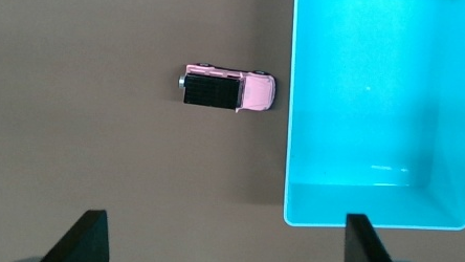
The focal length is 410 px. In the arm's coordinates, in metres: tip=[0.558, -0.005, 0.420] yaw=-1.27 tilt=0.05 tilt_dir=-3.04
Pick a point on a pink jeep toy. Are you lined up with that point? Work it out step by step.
Pink jeep toy: at (211, 86)
Spot straight below the gripper: (249, 65)
Error right in the picture ≈ -0.050 m
Error up in the picture ≈ -0.019 m
Picture right, in the arm's axes = (cos(yaw), sin(yaw)) = (cos(-1.27), sin(-1.27)) = (0.296, -0.955)
Picture up, in the arm's axes = (-sin(yaw), cos(yaw)) = (0.955, 0.296)
Move = error right × picture right + error up × picture up = -0.050 × (0.296, -0.955) + (-0.019) × (0.955, 0.296) = (-0.033, 0.042) m
Target = tip + move = (0.558, -0.005) + (-0.033, 0.042) = (0.525, 0.037) m
Distance to move = √((-0.033)² + 0.042²) = 0.053 m
Lined up (within 0.02 m)? 0.053 ≥ 0.02, so no
